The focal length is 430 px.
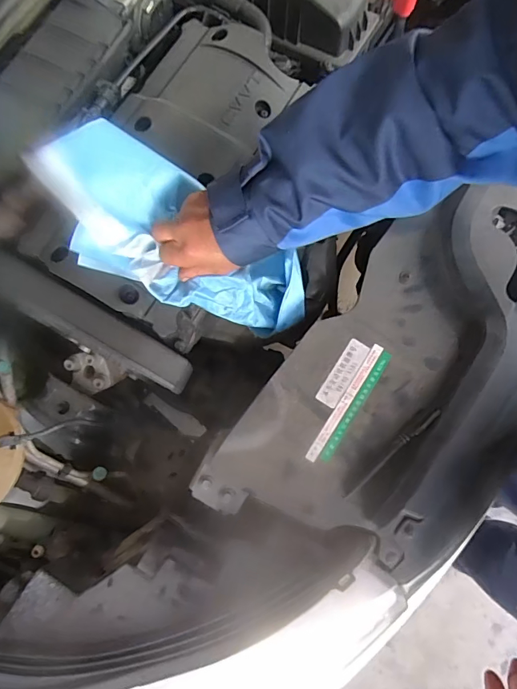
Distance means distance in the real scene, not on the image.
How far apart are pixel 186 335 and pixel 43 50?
39.6 centimetres

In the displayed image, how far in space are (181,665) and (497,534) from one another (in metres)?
0.761

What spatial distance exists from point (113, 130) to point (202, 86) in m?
0.142

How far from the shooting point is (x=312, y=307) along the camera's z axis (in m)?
0.651

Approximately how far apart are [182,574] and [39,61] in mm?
622

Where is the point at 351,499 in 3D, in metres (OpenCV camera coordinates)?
(0.098, 0.165, 0.459)

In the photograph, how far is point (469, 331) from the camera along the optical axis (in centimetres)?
48.3

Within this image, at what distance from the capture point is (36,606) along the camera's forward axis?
1.421 ft

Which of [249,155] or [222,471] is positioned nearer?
[222,471]

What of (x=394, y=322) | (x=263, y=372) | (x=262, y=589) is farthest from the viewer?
(x=263, y=372)

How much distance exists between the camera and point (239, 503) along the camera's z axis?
1.584ft

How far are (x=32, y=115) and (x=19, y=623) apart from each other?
56.7cm

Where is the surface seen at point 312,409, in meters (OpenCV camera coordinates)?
(0.060, 0.072, 0.478)

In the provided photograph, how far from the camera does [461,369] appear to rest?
1.559 feet

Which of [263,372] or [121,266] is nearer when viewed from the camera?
[121,266]

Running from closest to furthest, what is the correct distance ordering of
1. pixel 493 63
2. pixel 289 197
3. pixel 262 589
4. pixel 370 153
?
pixel 493 63
pixel 370 153
pixel 289 197
pixel 262 589

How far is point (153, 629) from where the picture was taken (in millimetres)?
424

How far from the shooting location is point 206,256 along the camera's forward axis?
1.422 feet

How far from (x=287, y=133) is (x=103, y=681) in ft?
1.730

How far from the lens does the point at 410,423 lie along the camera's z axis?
464mm

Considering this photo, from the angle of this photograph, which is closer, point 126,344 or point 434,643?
point 126,344

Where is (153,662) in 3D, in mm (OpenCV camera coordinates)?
(-100, 301, 409)

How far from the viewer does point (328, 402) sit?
0.478 m
